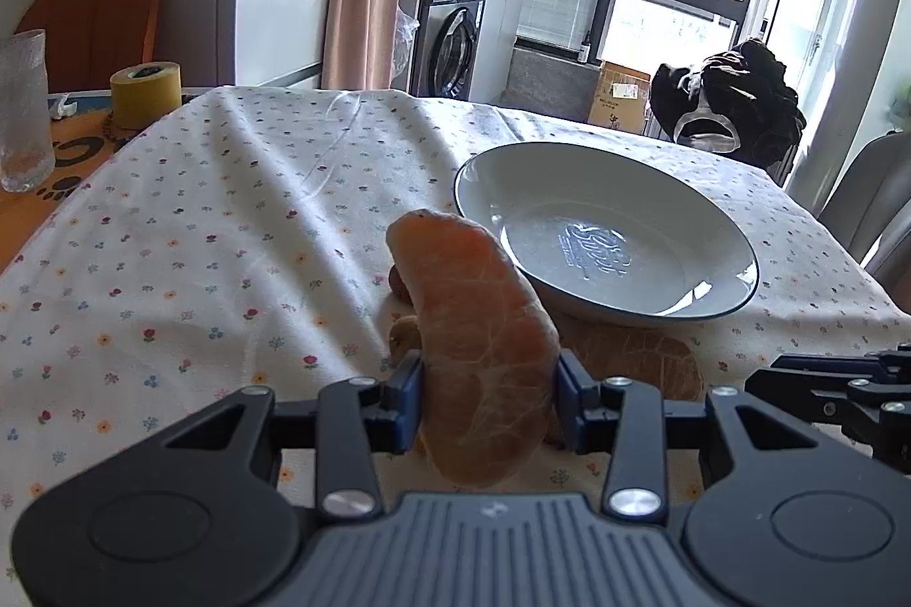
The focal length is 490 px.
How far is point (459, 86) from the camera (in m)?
2.069
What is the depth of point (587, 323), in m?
0.244
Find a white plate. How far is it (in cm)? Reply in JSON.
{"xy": [612, 240], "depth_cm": 34.1}
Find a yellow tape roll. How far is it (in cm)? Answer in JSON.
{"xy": [145, 92], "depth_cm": 36.9}
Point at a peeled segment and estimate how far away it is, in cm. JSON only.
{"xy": [488, 334], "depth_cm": 13.5}
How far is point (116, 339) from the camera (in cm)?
18.5
